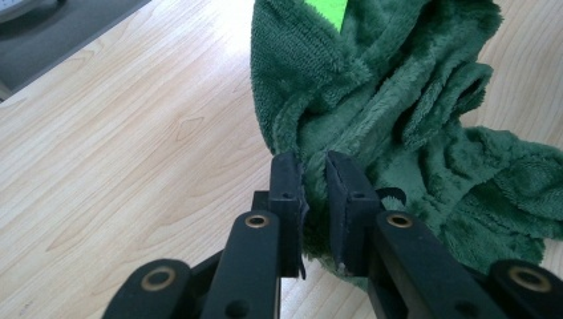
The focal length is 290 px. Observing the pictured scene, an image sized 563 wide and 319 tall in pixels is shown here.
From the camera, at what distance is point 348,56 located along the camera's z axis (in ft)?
0.35

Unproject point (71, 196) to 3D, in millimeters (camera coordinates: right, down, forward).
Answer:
(-173, 30, 235)

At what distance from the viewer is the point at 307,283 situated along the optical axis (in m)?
0.19

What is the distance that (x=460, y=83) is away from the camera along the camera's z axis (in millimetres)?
131

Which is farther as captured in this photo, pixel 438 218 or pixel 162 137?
pixel 162 137

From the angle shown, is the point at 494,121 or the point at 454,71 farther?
the point at 494,121

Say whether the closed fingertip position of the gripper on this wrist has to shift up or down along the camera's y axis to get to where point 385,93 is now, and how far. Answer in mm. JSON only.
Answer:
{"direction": "up", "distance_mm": 34}

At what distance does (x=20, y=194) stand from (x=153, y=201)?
12.0 centimetres

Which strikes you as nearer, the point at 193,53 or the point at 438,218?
the point at 438,218

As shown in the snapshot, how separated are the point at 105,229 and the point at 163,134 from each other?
88mm

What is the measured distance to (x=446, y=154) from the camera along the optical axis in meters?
0.18

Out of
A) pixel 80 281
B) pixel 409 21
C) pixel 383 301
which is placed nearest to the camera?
pixel 383 301

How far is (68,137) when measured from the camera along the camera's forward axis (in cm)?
26.4

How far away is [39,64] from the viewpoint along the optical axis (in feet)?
3.85

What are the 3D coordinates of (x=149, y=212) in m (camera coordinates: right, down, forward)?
(-0.102, 0.040, 0.222)

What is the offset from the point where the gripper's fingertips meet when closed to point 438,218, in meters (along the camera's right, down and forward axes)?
(0.082, 0.027, 0.054)

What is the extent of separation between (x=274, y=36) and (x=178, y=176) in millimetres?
159

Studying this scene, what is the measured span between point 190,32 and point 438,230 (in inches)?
11.86

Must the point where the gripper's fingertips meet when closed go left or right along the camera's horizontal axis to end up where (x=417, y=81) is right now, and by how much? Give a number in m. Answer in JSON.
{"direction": "right", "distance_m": 0.046}

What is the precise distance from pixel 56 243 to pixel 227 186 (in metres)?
0.14

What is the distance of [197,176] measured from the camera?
0.23m

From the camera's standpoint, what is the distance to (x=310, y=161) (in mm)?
99

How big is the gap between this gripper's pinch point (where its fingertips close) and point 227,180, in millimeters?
125

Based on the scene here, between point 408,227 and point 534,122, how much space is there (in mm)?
232

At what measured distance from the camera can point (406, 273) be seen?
5.5 cm

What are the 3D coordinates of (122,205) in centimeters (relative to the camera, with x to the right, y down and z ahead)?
(-12.6, 3.6, 22.7)

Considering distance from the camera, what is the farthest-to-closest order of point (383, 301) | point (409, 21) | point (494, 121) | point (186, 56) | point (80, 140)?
point (186, 56), point (80, 140), point (494, 121), point (409, 21), point (383, 301)
